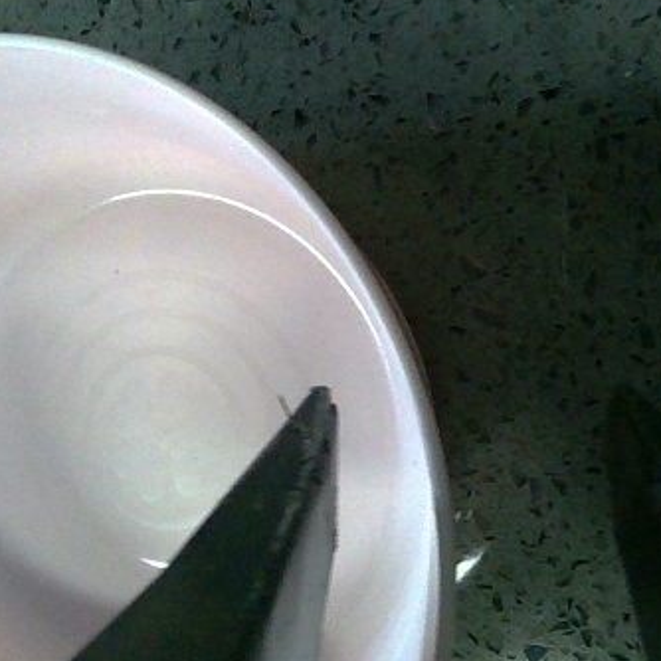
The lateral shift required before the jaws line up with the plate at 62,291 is 6.8 centimetres to the left.
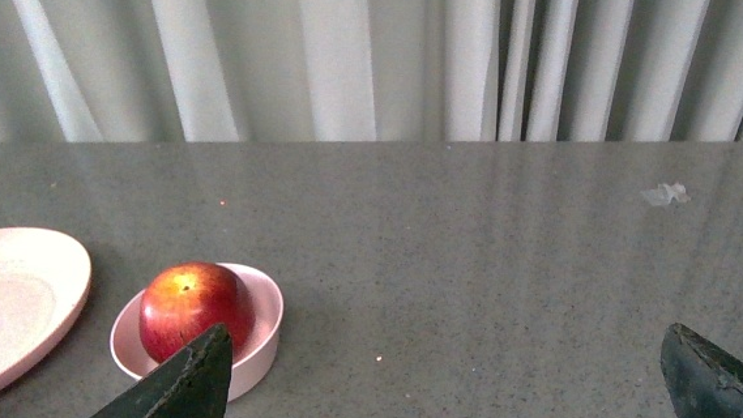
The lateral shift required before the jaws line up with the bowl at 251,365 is 11.6 centimetres to the left.
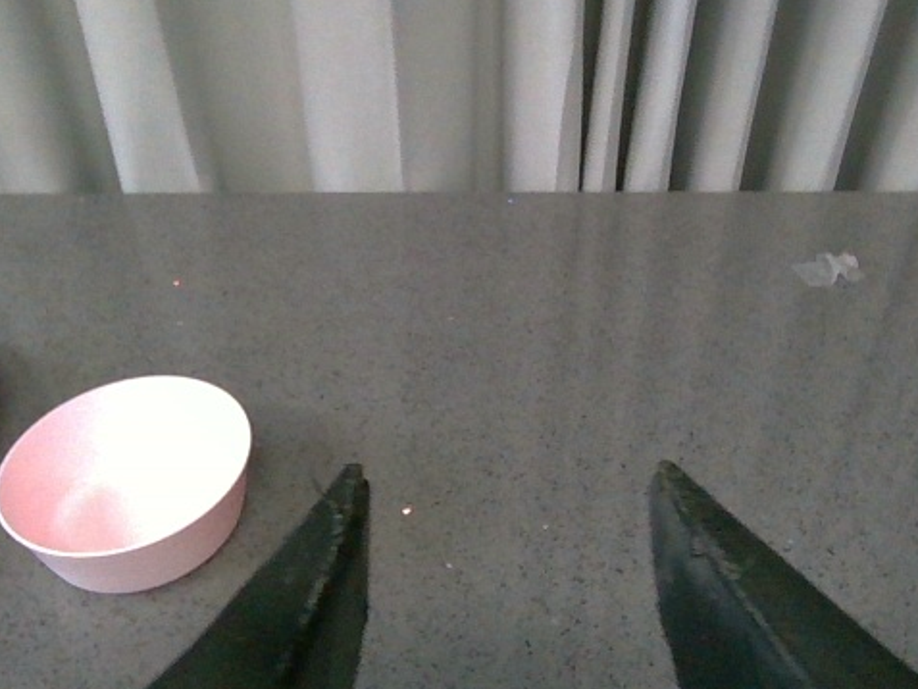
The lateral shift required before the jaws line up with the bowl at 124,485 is 18.5 centimetres to the left.
